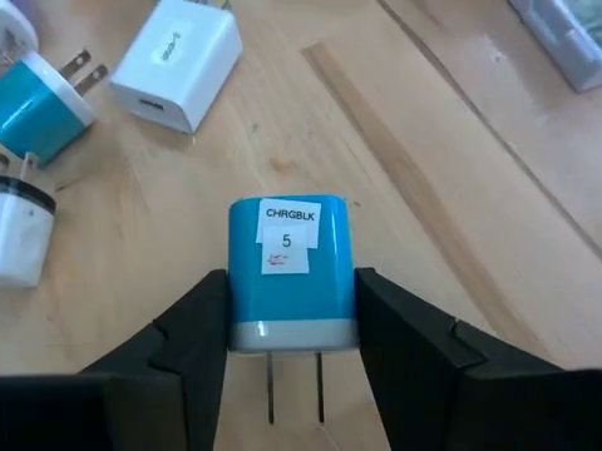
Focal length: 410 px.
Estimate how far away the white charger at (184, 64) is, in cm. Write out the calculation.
Physical size: about 3.8 cm
Endpoints: (137, 36), (221, 86)
Size in pixels = sqrt((221 - 137)^2 + (86 - 36)^2) = 98 px
Depth = focal length * physical size / size in pixels = 410 * 3.8 / 98 = 15.9 cm
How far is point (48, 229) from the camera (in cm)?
15.7
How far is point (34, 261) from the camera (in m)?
0.150
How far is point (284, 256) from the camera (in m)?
0.105
